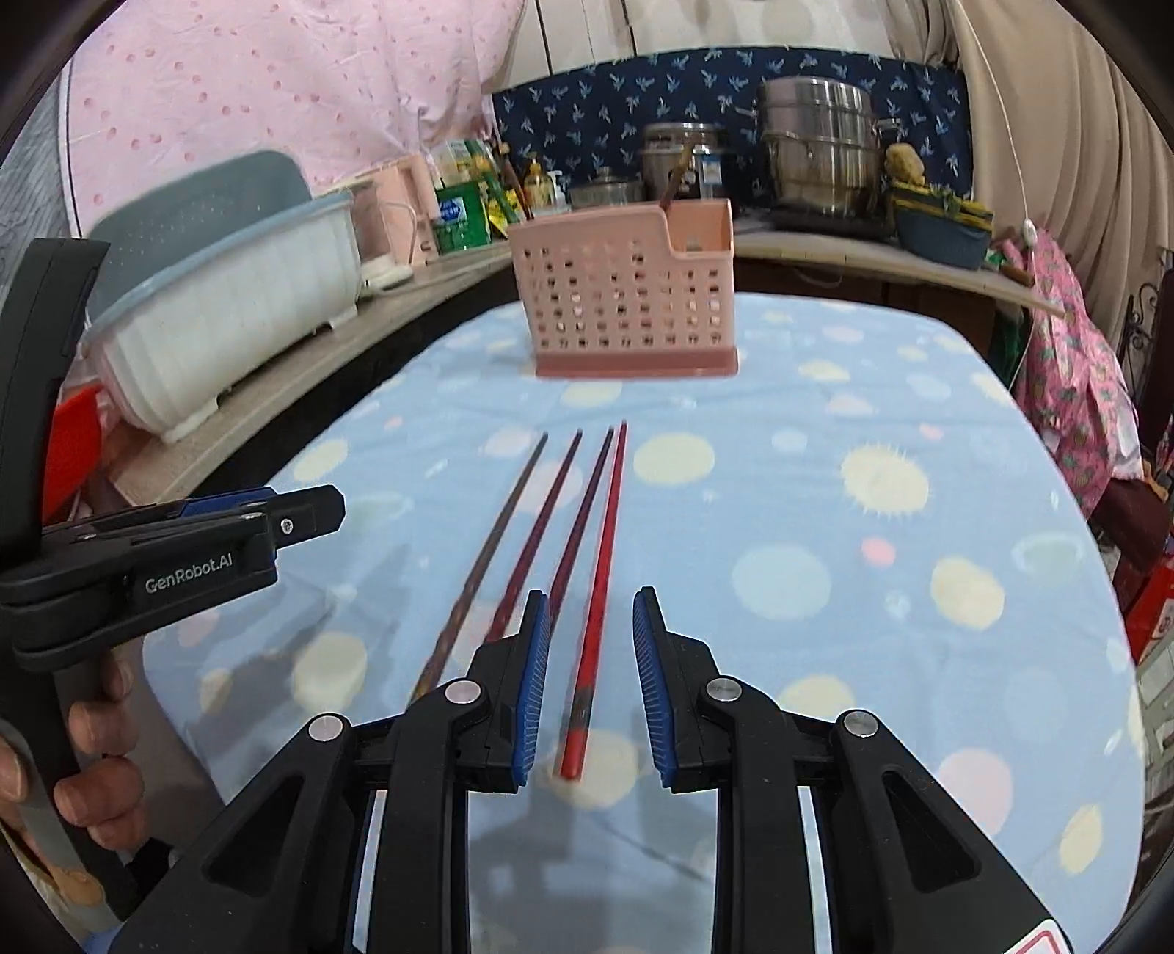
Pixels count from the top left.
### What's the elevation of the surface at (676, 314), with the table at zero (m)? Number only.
0.054

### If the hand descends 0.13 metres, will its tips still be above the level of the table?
no

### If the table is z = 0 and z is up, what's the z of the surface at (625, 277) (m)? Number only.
0.089

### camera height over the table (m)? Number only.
0.175

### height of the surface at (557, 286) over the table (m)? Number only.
0.085

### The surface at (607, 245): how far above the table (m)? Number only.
0.116

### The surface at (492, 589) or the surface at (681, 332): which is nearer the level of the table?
surface at (492, 589)

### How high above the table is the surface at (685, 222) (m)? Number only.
0.124

